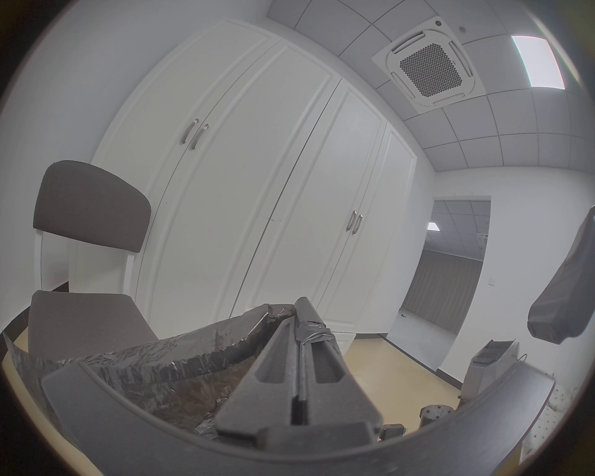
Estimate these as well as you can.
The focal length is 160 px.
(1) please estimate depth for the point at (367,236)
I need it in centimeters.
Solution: 84.2
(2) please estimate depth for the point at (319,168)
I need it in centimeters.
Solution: 67.2
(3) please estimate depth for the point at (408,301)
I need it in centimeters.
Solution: 538.8
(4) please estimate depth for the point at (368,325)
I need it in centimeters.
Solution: 185.9
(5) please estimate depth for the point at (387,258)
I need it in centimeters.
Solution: 93.4
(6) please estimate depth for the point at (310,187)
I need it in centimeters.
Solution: 67.0
